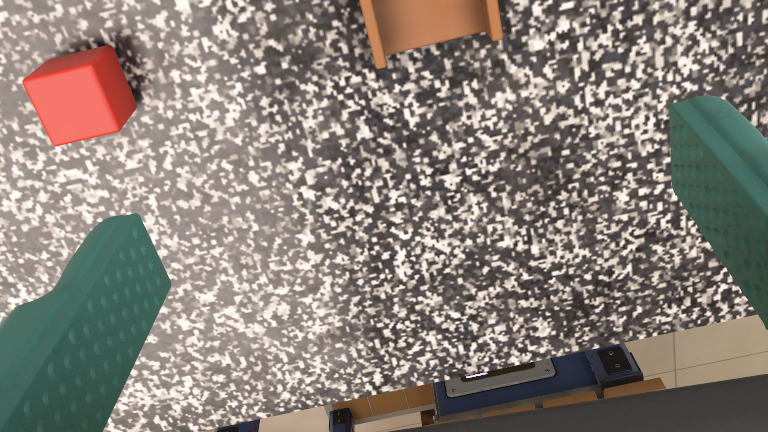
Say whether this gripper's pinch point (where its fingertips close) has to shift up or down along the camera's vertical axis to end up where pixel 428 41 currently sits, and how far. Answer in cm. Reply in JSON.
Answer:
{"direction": "up", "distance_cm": 12.3}

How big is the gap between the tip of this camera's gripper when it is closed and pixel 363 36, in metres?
0.390

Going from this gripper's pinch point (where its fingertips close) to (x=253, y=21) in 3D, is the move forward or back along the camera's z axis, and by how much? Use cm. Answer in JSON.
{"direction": "forward", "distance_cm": 35.9}

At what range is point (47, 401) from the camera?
11.3 cm

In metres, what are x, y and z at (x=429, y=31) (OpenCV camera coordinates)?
(0.033, -0.132, 0.515)

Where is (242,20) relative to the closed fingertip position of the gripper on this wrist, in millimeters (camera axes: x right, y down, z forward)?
(-104, -136, 359)

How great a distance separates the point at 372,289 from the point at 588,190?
0.658 feet

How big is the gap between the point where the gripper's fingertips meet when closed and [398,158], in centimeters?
41.8

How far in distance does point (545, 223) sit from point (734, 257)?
1.615ft

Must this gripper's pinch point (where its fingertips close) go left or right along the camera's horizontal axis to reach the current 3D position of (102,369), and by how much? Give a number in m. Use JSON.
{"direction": "left", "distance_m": 0.054}

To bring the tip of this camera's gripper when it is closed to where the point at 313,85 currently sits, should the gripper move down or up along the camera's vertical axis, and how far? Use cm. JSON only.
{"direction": "up", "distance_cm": 9.4}

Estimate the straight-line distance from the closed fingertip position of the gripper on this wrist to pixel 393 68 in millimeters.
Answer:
395

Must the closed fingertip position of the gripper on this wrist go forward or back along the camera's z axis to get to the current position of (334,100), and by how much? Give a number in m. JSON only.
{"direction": "forward", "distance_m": 0.390}

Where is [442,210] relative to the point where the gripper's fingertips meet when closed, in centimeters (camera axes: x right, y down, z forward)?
(4.5, -0.1, 44.0)

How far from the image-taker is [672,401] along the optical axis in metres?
0.062

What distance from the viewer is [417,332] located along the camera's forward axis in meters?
0.652

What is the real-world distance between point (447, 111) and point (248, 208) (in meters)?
0.178

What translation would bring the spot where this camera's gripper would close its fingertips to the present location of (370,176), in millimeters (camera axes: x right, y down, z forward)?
(-14, -28, 422)

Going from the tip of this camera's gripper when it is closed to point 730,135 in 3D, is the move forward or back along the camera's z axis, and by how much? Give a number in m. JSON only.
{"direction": "back", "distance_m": 0.030}

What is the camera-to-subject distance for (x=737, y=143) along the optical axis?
120mm
